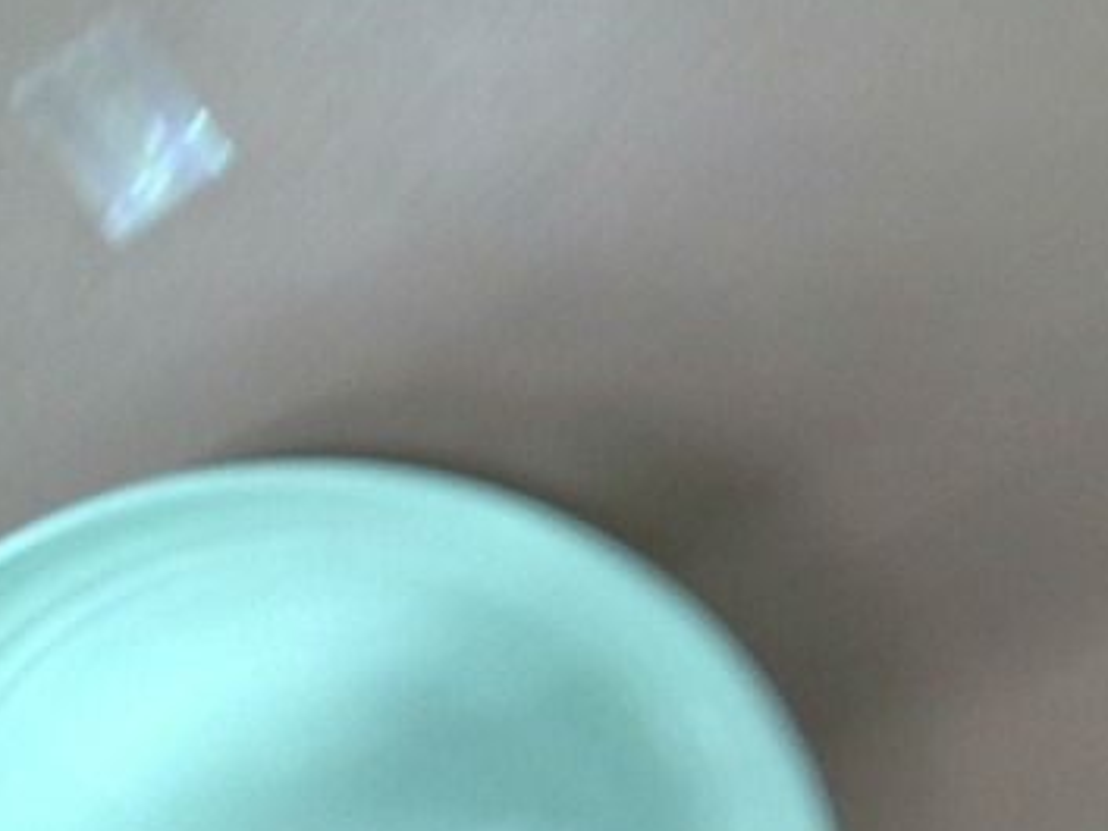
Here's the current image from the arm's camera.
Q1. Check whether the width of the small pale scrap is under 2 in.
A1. yes

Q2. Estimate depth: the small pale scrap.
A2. Approximately 8.2 in.

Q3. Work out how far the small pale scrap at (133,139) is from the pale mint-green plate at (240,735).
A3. It's about 4.3 in.

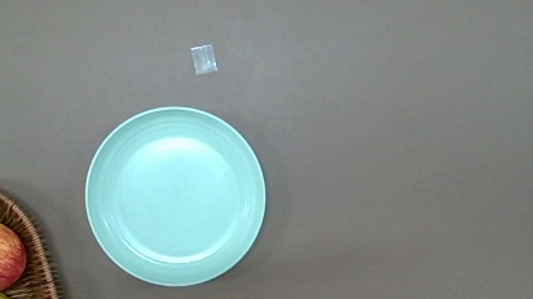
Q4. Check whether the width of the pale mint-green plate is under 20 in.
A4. yes

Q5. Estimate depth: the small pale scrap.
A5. Approximately 21.8 in.

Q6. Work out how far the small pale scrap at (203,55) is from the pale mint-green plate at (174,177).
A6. It's about 5.5 in.

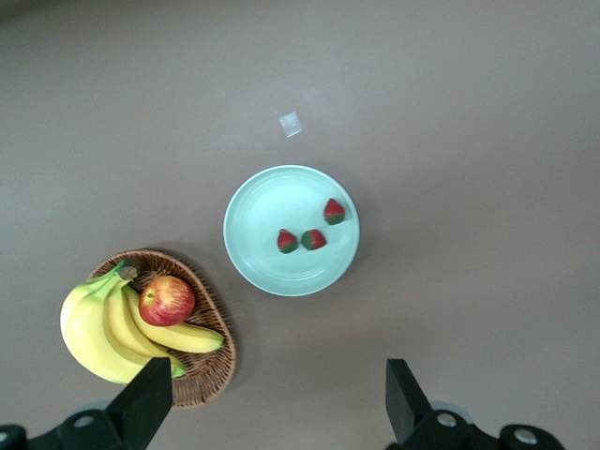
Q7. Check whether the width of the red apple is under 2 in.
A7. no

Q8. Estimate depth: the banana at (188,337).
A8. Approximately 21.7 in.

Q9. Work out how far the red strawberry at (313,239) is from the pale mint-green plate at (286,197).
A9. It's about 3.0 in.

